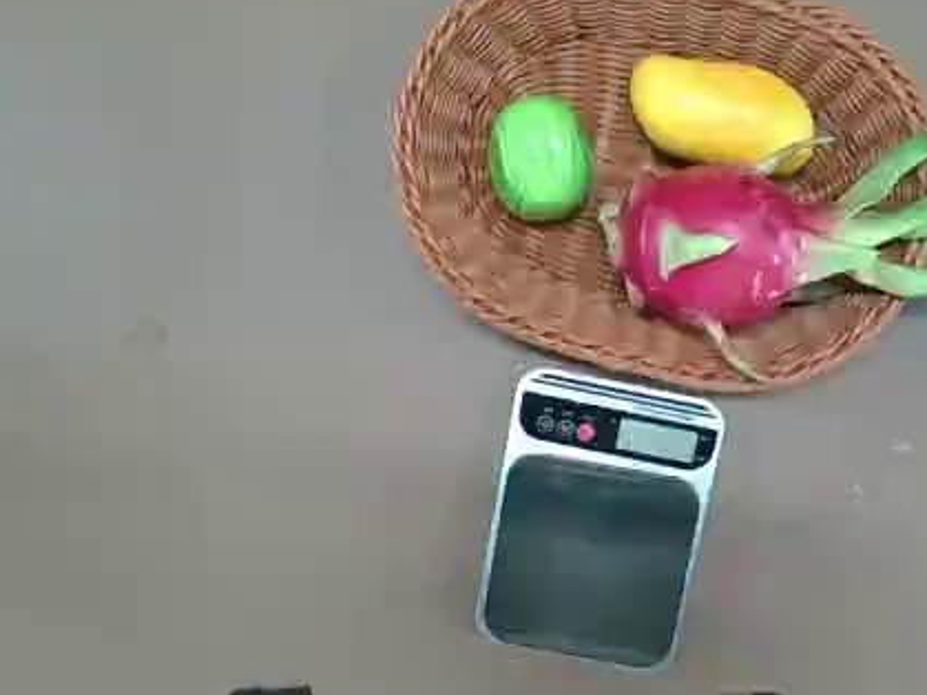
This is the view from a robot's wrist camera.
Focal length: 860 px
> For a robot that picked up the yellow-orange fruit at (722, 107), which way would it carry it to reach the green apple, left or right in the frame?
Left.
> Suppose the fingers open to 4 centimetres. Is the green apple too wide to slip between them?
Yep.
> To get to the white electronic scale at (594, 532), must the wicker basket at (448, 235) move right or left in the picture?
Right.
